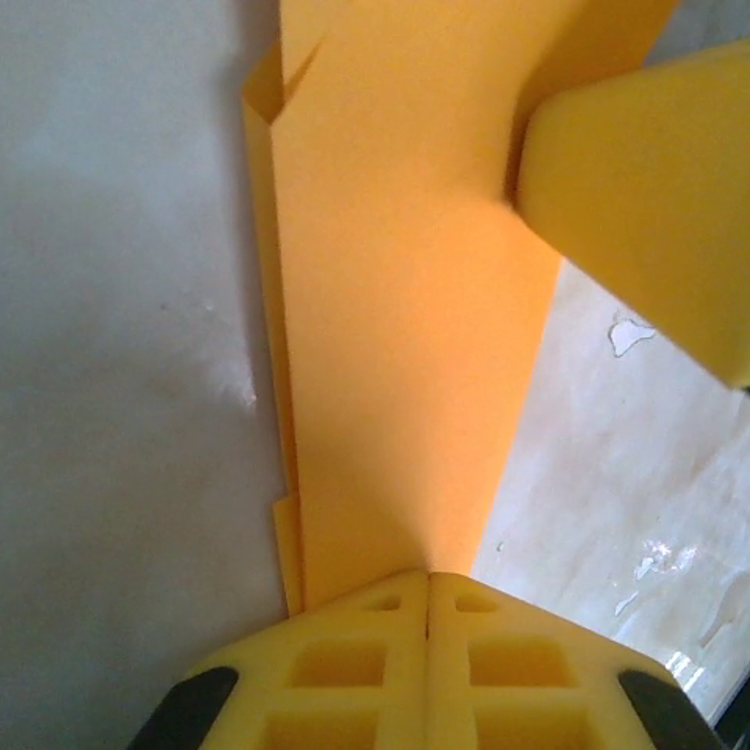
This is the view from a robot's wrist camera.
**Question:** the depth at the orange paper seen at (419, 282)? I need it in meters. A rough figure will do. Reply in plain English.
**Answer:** Approximately 0.07 m.

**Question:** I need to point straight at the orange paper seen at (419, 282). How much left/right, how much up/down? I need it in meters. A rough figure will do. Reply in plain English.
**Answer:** Shift it 0.00 m to the left and 0.05 m up.

